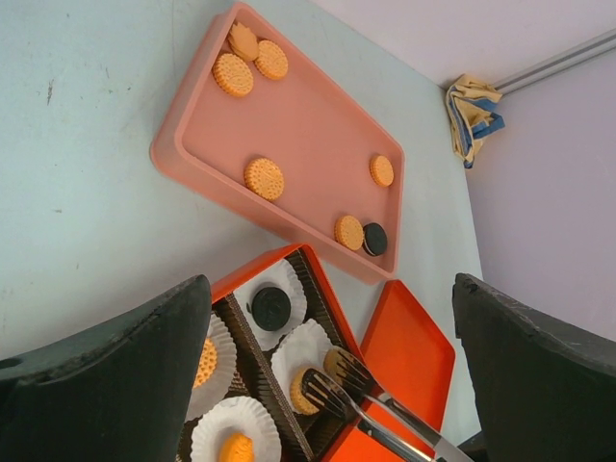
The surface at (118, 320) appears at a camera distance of 4.0 inches.
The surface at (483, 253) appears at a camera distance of 36.2 inches.
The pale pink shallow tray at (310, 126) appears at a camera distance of 21.5 inches.
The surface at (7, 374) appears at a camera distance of 2.6 inches.
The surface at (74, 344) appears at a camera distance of 3.5 inches.
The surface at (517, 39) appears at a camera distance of 29.7 inches.
